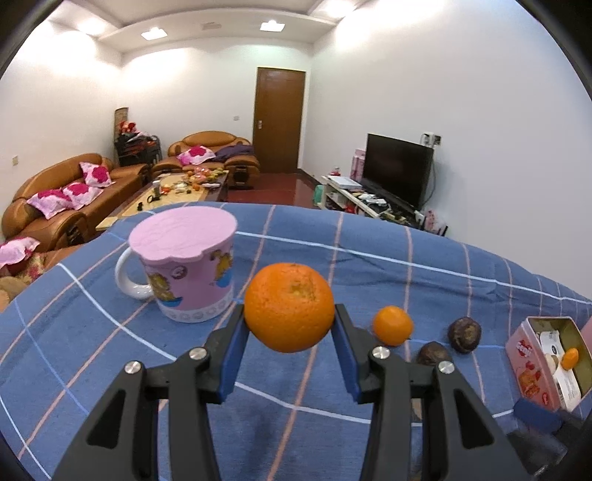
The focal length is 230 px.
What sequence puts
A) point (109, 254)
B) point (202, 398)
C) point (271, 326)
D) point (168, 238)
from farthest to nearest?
1. point (109, 254)
2. point (168, 238)
3. point (271, 326)
4. point (202, 398)

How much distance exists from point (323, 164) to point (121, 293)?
3.37 meters

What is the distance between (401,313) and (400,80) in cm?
212.2

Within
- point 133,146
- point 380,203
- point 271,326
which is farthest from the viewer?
point 133,146

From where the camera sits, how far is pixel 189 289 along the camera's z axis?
6.79 inches

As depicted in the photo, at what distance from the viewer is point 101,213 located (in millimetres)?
1563

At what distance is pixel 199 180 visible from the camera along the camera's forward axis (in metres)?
1.68

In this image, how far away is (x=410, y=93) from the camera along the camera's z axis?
130.3 centimetres

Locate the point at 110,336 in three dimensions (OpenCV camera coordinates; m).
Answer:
(-0.169, 0.079, 0.154)

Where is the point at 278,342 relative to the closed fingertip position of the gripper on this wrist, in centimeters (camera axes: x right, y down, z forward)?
(-0.5, 0.5, -3.5)

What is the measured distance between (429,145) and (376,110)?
850 mm

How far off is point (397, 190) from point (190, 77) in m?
3.83

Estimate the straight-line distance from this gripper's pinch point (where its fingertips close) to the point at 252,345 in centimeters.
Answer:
7.2

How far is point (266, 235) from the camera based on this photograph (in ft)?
0.92

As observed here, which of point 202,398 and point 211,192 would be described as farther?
point 211,192

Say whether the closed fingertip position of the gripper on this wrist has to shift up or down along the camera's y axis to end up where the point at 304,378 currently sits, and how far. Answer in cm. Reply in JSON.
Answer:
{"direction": "down", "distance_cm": 6.2}

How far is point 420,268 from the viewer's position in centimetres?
23.3

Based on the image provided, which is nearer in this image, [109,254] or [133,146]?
[109,254]

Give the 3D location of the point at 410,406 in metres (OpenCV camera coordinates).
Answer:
(0.036, 0.045, 0.048)

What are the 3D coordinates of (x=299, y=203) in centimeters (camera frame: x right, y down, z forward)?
(13.5, -64.2, 288.0)

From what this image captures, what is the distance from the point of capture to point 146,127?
2.98 metres

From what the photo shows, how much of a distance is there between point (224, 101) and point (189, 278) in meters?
4.17

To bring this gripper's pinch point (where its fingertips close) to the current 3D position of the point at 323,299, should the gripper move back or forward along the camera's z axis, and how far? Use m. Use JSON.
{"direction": "back", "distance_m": 0.029}

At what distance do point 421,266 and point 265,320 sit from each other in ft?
0.70

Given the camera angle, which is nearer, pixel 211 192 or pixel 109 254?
pixel 109 254

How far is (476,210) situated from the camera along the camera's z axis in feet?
3.21

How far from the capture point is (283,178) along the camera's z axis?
3.87 metres
